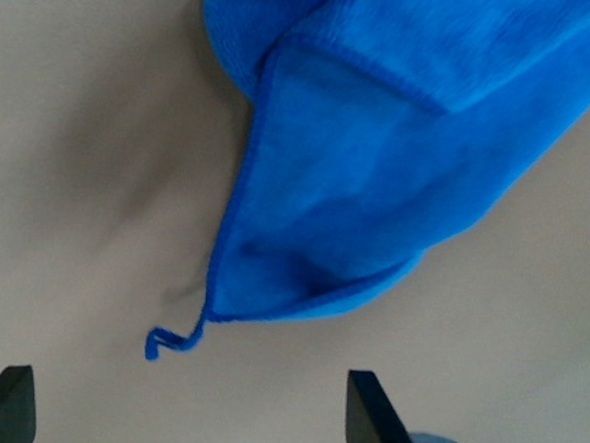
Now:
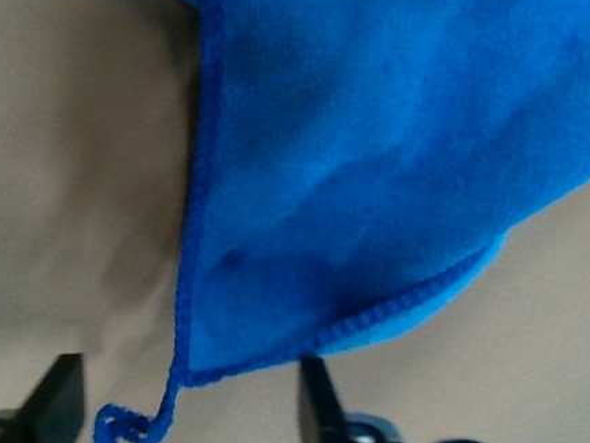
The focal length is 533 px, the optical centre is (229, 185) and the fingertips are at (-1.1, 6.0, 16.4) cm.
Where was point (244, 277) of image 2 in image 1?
[252, 263]
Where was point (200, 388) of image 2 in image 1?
[218, 324]
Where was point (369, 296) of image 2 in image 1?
[328, 284]
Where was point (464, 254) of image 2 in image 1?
[388, 264]
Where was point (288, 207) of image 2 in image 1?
[286, 221]
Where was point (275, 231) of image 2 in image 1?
[276, 235]
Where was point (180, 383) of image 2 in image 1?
[206, 319]
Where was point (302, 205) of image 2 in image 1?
[295, 221]
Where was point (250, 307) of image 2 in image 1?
[254, 283]
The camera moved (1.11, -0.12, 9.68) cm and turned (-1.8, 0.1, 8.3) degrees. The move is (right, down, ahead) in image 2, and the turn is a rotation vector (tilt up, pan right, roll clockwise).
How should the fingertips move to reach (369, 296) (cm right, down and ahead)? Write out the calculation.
Match in image 1: (328, 284)
Lens distortion: small
With the camera's turn undone = (328, 284) rotated by (1.8, -0.1, -8.3) degrees = (339, 252)
Shift in y = 252 - 296 = -44 px
Pixels from centre = 252 - 185 = 67 px
Depth = (focal length × move down - pixels from centre × move ahead) / shift = (533 × (-0.12) - 67 × 9.68) / (-44) = (-63.96 - 648.56) / (-44) = -712.52 / (-44) = 16.2 cm
Right of the camera = (x - centre x) × depth / focal length = (369 - 229) × 16.2 / 533 = 4.3 cm
Down from the camera = (y - centre y) × depth / focal length = (296 - 185) × 16.2 / 533 = 3.4 cm
From the fingertips = (right, down, depth) - fingertips = (4.3, 3.4, 16.2) - (-1.1, 6.0, 16.4) = (5.4, -2.6, -0.2) cm
Would the fingertips close on that exact spot? no
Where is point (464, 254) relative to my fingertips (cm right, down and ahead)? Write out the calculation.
Match in image 1: (388, 264)
Lens distortion: small
With the camera's turn undone = (388, 264) rotated by (1.8, -0.1, -8.3) degrees = (395, 223)
Shift in x = 395 - 464 = -69 px
Pixels from centre = 395 - 229 = 166 px
Depth = (focal length × move right - pixels from centre × move ahead) / shift = (533 × 1.11 - 166 × 9.68) / (-69) = (591.63 - 1606.88) / (-69) = -1015.25 / (-69) = 14.7 cm
Right of the camera = (x - centre x) × depth / focal length = (464 - 229) × 14.7 / 533 = 6.5 cm
Down from the camera = (y - centre y) × depth / focal length = (254 - 185) × 14.7 / 533 = 1.9 cm
From the fingertips = (right, down, depth) - fingertips = (6.5, 1.9, 14.7) - (-1.1, 6.0, 16.4) = (7.6, -4.1, -1.7) cm
Would the fingertips close on that exact spot? no
